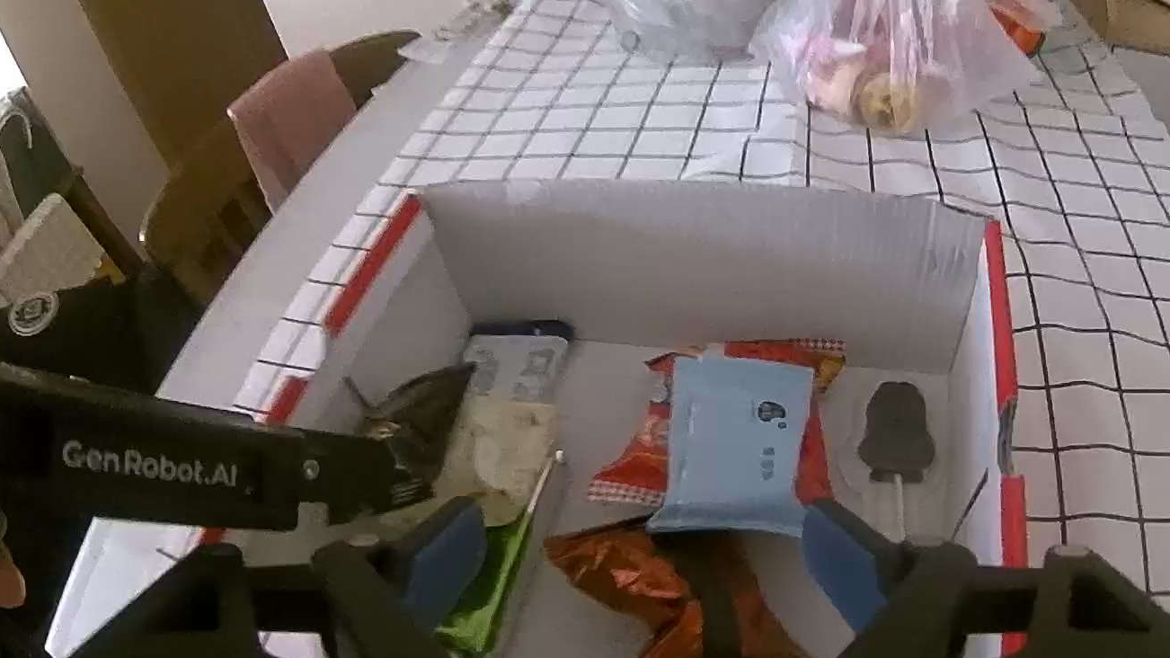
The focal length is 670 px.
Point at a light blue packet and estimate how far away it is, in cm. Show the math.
Position in the image: (737, 413)
Edge pixels: (669, 442), (799, 451)
Span in pixels = sqrt((799 - 669)^2 + (451 - 442)^2) = 130 px
Physical span: about 5.1 cm
Distance from the camera = focal length * physical span / span in pixels = 670 * 5.1 / 130 = 26.3 cm
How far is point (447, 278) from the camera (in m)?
0.35
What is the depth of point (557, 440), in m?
0.33
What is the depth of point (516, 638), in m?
0.27
